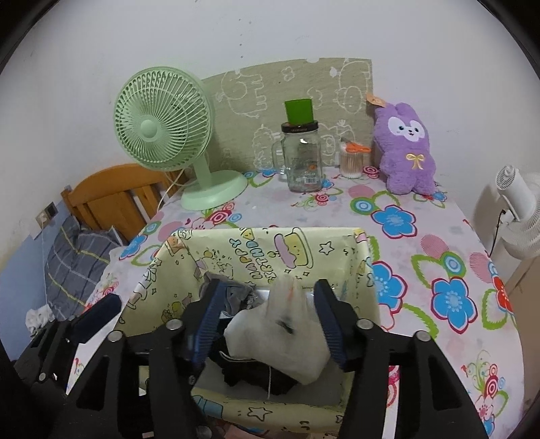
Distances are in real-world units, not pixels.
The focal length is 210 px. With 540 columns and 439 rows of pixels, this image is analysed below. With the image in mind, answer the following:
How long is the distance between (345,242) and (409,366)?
0.435 feet

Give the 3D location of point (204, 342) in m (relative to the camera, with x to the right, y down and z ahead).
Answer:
(-0.026, 0.045, 0.073)

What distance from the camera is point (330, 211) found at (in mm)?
358

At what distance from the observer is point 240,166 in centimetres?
56.7

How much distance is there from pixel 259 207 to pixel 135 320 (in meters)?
0.312

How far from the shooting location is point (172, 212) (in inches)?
18.22

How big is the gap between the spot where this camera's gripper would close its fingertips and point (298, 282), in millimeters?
80

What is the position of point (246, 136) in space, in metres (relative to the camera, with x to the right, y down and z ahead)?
(-0.059, -0.249, 0.508)

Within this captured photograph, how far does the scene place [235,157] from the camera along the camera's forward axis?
0.551m

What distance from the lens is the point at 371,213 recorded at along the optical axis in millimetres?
333

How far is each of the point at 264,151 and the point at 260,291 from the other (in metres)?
0.408

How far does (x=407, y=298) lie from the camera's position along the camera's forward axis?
0.655 feet

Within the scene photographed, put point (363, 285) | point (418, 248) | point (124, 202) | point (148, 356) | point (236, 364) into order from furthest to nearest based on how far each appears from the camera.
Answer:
point (124, 202) > point (418, 248) > point (236, 364) > point (363, 285) > point (148, 356)

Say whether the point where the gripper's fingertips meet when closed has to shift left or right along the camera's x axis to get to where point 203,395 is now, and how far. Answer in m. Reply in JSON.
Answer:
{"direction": "left", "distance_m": 0.042}

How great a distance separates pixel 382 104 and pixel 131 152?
0.559 m

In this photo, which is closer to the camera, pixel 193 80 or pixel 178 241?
pixel 178 241

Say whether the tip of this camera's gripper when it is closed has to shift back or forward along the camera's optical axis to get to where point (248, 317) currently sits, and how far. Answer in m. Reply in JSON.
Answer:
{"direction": "forward", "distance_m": 0.033}

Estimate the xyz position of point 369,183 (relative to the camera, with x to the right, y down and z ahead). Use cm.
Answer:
(22.1, -10.4, 40.9)

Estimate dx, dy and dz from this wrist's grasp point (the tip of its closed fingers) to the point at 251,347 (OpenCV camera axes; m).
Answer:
(-0.014, 0.054, 0.015)

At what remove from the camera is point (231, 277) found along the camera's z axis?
230 mm

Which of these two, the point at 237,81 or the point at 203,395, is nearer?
the point at 203,395

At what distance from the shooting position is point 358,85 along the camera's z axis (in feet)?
1.192

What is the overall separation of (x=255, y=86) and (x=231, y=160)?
22.2cm

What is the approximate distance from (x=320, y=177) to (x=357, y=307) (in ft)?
1.027

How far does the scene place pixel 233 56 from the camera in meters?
0.365

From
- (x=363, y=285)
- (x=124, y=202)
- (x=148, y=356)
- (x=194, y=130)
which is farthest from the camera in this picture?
(x=124, y=202)
